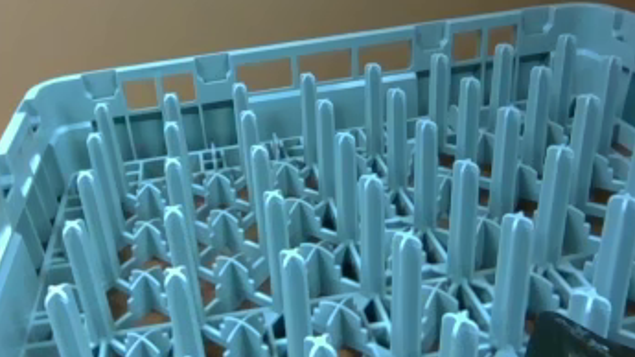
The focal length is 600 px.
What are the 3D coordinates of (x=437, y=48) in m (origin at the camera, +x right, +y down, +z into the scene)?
(0.099, -0.110, 0.513)

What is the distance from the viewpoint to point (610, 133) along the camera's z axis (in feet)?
1.624

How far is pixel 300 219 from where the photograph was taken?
426mm

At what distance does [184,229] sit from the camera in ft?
1.192

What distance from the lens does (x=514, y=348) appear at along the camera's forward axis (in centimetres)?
31.9

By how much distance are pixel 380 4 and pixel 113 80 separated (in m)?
0.288

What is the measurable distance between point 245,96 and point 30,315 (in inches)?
9.36

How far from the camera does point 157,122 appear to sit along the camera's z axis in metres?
0.478

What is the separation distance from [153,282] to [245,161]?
139 millimetres

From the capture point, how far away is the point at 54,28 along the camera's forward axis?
1.769ft

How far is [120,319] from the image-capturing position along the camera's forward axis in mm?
344

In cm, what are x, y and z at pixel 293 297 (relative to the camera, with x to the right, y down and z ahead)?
(-1.4, 6.1, 31.9)

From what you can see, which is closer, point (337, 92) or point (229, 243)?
point (229, 243)

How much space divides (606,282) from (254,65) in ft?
1.042

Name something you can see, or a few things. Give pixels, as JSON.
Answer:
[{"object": "large grey pegged dishwasher rack", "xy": [394, 249]}]

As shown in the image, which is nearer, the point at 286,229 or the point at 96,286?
the point at 96,286

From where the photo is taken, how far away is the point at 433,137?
417 mm

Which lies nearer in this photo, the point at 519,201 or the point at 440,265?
the point at 440,265
